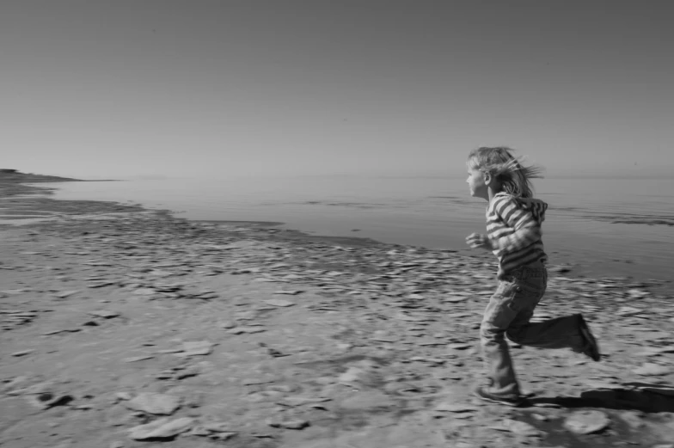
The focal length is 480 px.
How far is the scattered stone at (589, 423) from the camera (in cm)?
349.6
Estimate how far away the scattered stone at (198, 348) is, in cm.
496.5
